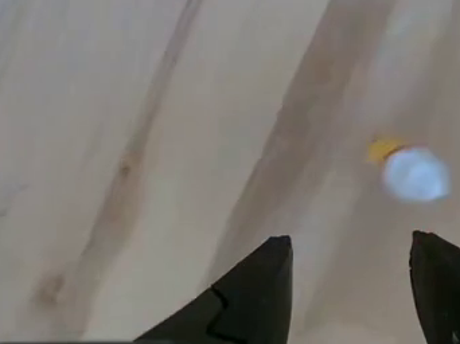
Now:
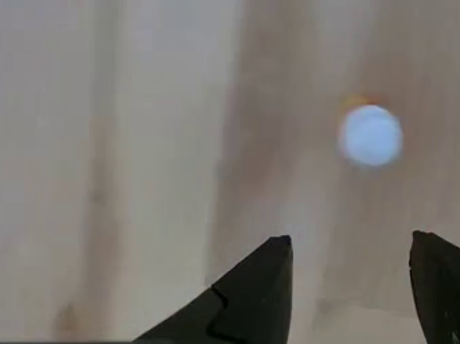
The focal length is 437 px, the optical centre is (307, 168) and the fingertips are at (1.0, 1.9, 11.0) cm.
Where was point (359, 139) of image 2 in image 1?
[410, 181]
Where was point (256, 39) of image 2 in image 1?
[317, 66]
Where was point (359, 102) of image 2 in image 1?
[405, 144]
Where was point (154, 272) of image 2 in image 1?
[162, 252]
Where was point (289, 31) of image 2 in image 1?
[348, 67]
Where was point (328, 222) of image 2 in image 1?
[337, 234]
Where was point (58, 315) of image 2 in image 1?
[45, 283]
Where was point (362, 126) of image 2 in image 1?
[413, 170]
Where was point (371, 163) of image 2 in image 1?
[414, 198]
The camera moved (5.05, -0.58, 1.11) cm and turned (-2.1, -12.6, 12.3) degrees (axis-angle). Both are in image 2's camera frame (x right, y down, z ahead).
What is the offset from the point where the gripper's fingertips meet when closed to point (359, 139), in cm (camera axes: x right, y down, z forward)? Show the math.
Same point in image 1: (410, 181)
Lens distortion: small
Corrected for the turn = (410, 181) rotated by (2.1, 12.6, -12.3) degrees = (517, 130)
Parallax in x = 517 - 359 = 158 px
Pixels from centre = 517 - 307 = 210 px
Depth = (focal length * move right - pixels from centre * move ahead) / parallax = (437 * 5.05 - 210 * 1.11) / 158 = (2206.85 - 233.1) / 158 = 1973.75 / 158 = 12.5 cm
Right of the camera = (x - centre x) * depth / focal length = (359 - 307) * 12.5 / 437 = 1.5 cm
Down from the camera = (y - centre y) * depth / focal length = (139 - 168) * 12.5 / 437 = -0.8 cm
Offset = (right, down, depth) - fingertips = (1.5, -0.8, 12.5) - (1.0, 1.9, 11.0) = (0.5, -2.7, 1.5) cm
Between the fingers? no
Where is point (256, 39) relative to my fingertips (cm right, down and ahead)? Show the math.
Same point in image 1: (317, 66)
Lens distortion: small
Corrected for the turn = (317, 66) rotated by (2.1, 12.6, -12.3) degrees = (390, 36)
Parallax in x = 390 - 256 = 134 px
Pixels from centre = 390 - 307 = 83 px
Depth = (focal length * move right - pixels from centre * move ahead) / parallax = (437 * 5.05 - 83 * 1.11) / 134 = (2206.85 - 92.13) / 134 = 2114.72 / 134 = 15.8 cm
Right of the camera = (x - centre x) * depth / focal length = (256 - 307) * 15.8 / 437 = -1.8 cm
Down from the camera = (y - centre y) * depth / focal length = (39 - 168) * 15.8 / 437 = -4.7 cm
Offset = (right, down, depth) - fingertips = (-1.8, -4.7, 15.8) - (1.0, 1.9, 11.0) = (-2.8, -6.6, 4.8) cm
Between the fingers? no
